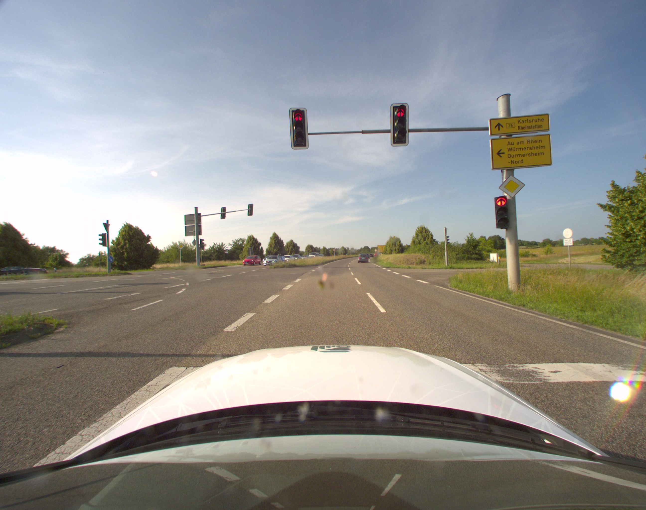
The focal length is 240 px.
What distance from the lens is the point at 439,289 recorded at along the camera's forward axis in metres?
10.2

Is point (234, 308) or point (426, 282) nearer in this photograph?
point (234, 308)

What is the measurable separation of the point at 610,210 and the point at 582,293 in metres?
9.75

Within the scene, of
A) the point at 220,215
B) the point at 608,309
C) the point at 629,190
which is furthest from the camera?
the point at 220,215

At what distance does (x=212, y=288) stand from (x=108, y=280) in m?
10.6

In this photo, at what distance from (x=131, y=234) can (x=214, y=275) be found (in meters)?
30.2

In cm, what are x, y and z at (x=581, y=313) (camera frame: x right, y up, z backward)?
(581, -136, -553)

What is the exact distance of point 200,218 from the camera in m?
29.2

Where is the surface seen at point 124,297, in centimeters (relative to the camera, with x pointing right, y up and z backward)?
(-770, -164, -917)

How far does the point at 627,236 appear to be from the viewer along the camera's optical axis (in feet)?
36.8

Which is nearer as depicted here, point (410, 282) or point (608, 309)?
point (608, 309)

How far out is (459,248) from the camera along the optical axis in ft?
97.6

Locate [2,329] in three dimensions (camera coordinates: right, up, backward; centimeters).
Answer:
(-600, -139, -445)

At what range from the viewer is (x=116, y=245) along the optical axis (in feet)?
122

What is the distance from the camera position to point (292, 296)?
8.91 metres

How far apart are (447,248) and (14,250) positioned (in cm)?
5891

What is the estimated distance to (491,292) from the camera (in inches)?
340

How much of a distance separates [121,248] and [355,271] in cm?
3763

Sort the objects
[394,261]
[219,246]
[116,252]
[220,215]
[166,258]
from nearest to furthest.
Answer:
[220,215] → [394,261] → [116,252] → [166,258] → [219,246]

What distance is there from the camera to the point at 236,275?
1885 centimetres

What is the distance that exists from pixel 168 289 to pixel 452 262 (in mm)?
26978

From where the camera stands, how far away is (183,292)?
33.5ft

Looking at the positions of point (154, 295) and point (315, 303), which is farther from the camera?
point (154, 295)
